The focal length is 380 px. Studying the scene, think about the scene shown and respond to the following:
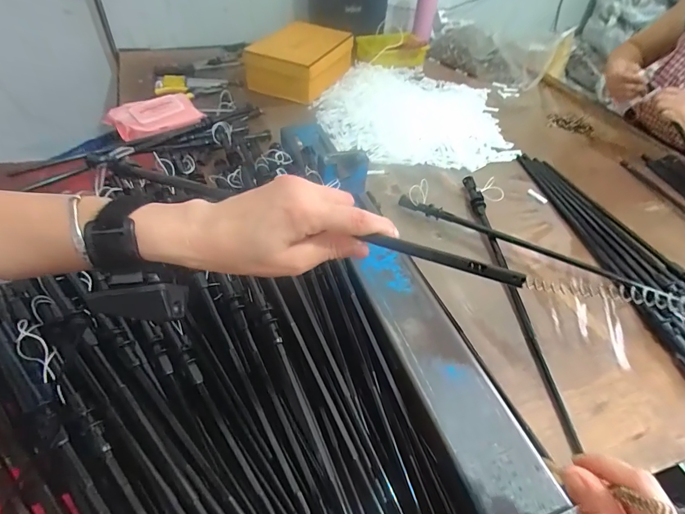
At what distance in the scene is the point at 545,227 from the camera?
72.7 centimetres

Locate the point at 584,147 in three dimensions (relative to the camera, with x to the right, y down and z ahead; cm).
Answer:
(61.1, -27.6, 95.8)

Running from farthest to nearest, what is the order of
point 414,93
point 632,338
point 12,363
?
point 414,93
point 632,338
point 12,363

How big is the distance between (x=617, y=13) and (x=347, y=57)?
1368 millimetres

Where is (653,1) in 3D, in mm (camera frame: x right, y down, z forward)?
(1285, -1052, 1567)

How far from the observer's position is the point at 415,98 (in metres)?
1.086

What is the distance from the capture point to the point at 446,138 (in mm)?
1174

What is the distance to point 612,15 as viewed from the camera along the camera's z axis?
1.603 m

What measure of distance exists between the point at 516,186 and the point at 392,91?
475mm

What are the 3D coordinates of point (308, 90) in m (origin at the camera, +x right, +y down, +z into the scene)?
(-0.088, -0.430, 0.980)

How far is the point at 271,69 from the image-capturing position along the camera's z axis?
909 mm

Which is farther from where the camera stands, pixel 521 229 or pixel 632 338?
pixel 521 229

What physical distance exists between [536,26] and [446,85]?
869mm

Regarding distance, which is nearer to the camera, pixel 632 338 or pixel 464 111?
pixel 632 338

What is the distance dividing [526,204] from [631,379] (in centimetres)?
36.4

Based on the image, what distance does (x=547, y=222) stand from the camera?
2.404 feet

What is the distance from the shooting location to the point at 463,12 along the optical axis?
139.7cm

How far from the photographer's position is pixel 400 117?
1094mm

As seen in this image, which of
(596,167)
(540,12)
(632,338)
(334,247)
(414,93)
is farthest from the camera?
(540,12)

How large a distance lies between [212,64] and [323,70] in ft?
1.122

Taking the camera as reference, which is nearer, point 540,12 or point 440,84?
point 440,84

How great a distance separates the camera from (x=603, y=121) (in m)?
0.926

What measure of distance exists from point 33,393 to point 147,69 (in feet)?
3.011
